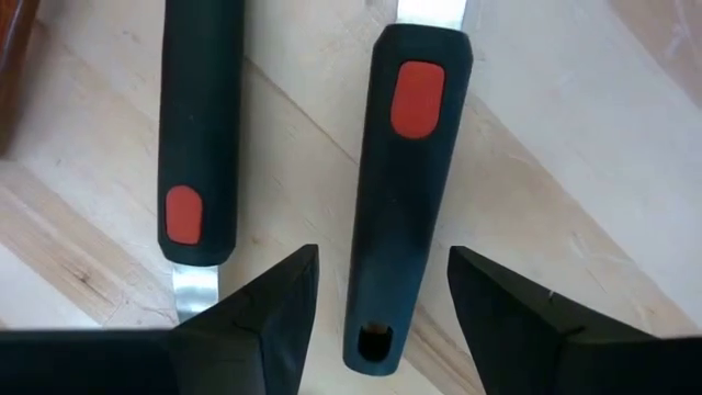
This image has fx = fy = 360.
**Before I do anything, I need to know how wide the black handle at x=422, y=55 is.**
2.4 centimeters.

